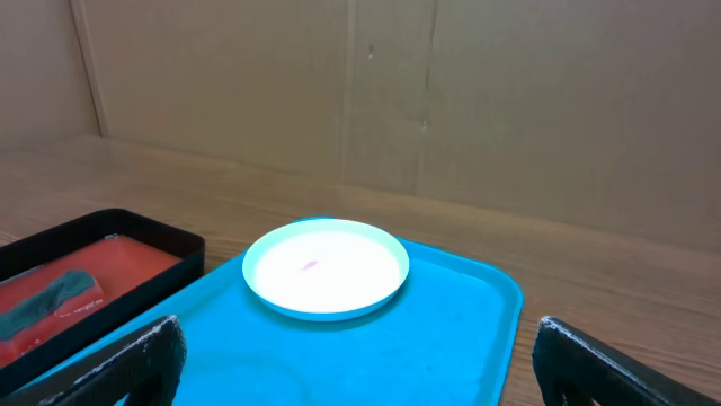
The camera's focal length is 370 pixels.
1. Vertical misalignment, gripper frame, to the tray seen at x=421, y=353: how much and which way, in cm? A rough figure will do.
down by 18 cm
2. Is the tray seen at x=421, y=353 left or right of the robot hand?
right
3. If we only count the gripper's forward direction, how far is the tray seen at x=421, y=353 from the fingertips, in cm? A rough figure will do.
about 16 cm
